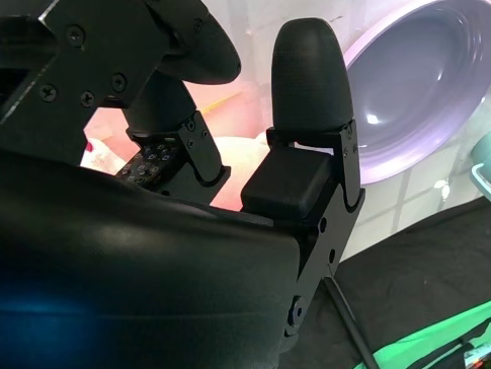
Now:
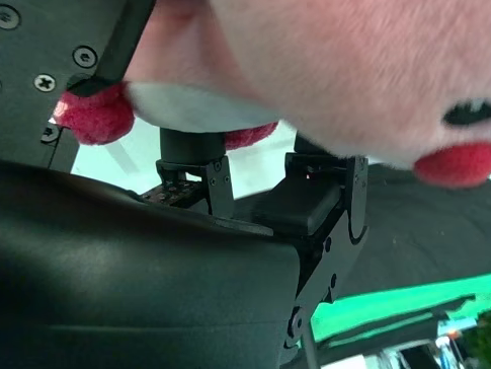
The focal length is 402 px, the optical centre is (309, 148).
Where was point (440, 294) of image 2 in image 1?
[470, 320]
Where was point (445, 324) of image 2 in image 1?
[469, 355]
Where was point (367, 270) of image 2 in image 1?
[411, 311]
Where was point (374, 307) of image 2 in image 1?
[421, 344]
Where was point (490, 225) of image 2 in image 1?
out of view
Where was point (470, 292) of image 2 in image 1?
out of view
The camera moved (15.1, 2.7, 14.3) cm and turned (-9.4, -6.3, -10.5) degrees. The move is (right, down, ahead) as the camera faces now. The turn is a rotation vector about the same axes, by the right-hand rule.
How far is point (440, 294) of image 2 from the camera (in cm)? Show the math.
In image 1: (470, 320)
Lens distortion: small
Without the rotation = (470, 320) rotated by (9.4, 6.3, 10.5) degrees = (484, 282)
Parallax in x = 484 - 440 = 44 px
Pixels from centre = 484 - 309 = 175 px
Depth = (focal length * move right - pixels from centre * move ahead) / parallax = (402 * 15.1 - 175 * 14.3) / 44 = (6070.2 - 2502.5) / 44 = 3567.7 / 44 = 81.1 cm
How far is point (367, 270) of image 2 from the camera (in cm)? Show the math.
In image 1: (411, 311)
Lens distortion: small
Without the rotation = (411, 311) rotated by (9.4, 6.3, 10.5) degrees = (427, 261)
Parallax in x = 427 - 367 = 60 px
Pixels from centre = 427 - 309 = 118 px
Depth = (focal length * move right - pixels from centre * move ahead) / parallax = (402 * 15.1 - 118 * 14.3) / 60 = (6070.2 - 1687.4) / 60 = 4382.8 / 60 = 73.0 cm
